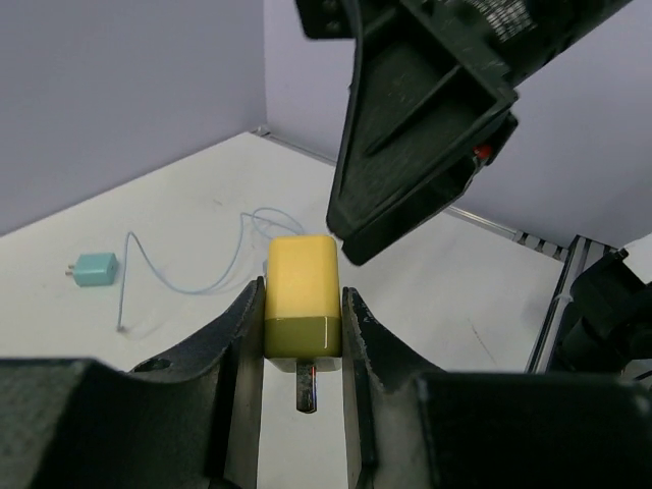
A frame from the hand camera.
<question>What's the length of the vector from the surface at (503, 156) to the plug at pixel (302, 295)? Use a full sentence.</question>
<answer>The real-world distance between the surface at (503, 156) and the plug at pixel (302, 295) is approximately 65.7cm.</answer>
<question>I want the one farther from the camera, the surface at (503, 156) or the plug at pixel (302, 295). Use a full sentence.</question>
<answer>Of the surface at (503, 156) and the plug at pixel (302, 295), the more distant from the viewpoint is the surface at (503, 156).</answer>
<question>Find how much deeper the surface at (95, 87) is than the surface at (523, 473) in this image. Use a full sentence.</question>
<answer>The surface at (95, 87) sits deeper in the scene than the surface at (523, 473), by 57.2cm.</answer>
<question>From the camera's point of view, is the surface at (504, 80) more than 7cm away? Answer yes or no.</question>
<answer>Yes.</answer>
<question>I want to know how far the surface at (225, 243) is from the camera. Use a full sentence.</question>
<answer>The camera sees the surface at (225, 243) at a depth of 60.8cm.</answer>
<question>Could you work out the distance between the surface at (225, 243) and the surface at (105, 453)? Use a full sentence.</question>
<answer>The 3D distance between the surface at (225, 243) and the surface at (105, 453) comes to 58.1cm.</answer>
<question>Report the depth value at the surface at (105, 453). Use a full sentence.</question>
<answer>The surface at (105, 453) has a depth from the camera of 4.2cm.</answer>
<question>Compute the depth of the surface at (122, 472) in camera coordinates. Use a full sentence.</question>
<answer>The z-distance from the camera to the surface at (122, 472) is 4.5cm.</answer>
